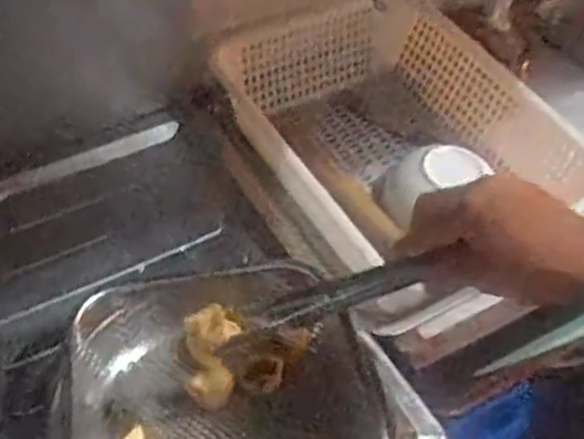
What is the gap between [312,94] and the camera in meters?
1.02

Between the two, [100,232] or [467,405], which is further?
[467,405]

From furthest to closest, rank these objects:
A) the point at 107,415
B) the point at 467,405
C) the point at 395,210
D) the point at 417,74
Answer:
the point at 467,405
the point at 417,74
the point at 395,210
the point at 107,415

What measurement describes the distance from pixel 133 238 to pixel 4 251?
13.6 centimetres

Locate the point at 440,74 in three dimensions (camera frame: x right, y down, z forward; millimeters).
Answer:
(184, -180, 998)

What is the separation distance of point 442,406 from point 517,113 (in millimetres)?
510

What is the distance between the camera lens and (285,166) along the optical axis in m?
0.84

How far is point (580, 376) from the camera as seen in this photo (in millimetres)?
1336

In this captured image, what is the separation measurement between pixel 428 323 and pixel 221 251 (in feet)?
0.73

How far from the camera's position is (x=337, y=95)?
1033mm

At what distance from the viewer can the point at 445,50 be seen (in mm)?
992

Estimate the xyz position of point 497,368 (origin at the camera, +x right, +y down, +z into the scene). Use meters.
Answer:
(0.306, 0.223, 1.211)

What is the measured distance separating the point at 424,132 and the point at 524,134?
132 millimetres

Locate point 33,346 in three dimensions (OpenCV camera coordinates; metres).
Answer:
(-0.248, 0.122, 0.751)

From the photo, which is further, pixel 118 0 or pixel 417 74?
pixel 417 74

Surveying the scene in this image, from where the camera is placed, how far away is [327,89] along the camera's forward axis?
1027 mm

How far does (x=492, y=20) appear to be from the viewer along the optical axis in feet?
3.59

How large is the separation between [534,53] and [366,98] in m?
0.24

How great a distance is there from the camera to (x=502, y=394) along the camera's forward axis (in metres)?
1.24

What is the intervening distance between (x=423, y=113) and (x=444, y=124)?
3.2 cm

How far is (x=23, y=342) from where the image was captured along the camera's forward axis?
763 millimetres

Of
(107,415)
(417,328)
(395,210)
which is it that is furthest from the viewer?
(395,210)
